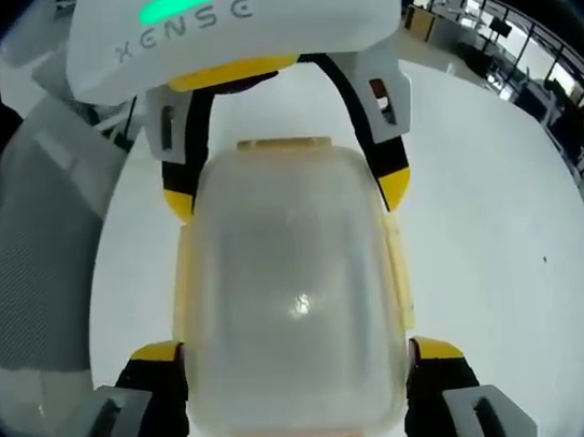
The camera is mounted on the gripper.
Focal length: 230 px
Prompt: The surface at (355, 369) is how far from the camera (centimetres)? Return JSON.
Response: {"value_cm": 10.4}

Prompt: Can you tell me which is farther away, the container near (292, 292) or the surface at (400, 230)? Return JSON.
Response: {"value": "surface at (400, 230)"}

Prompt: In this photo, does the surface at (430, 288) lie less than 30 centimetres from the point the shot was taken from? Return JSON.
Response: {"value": true}

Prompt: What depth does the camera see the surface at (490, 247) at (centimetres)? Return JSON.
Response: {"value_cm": 18.6}

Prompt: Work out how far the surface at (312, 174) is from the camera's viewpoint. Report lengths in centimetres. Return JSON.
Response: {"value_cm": 15.2}

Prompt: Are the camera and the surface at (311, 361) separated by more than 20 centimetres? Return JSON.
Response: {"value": false}

